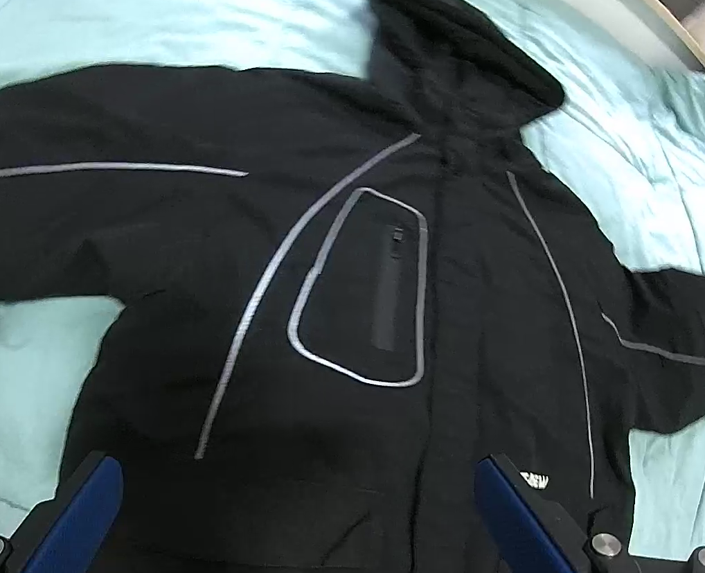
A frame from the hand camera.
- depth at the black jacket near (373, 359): 12.2 inches.
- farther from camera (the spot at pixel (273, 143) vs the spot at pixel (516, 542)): The spot at pixel (273, 143).
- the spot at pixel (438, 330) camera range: 13.6 inches.
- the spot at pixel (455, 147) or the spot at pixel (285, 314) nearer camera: The spot at pixel (285, 314).
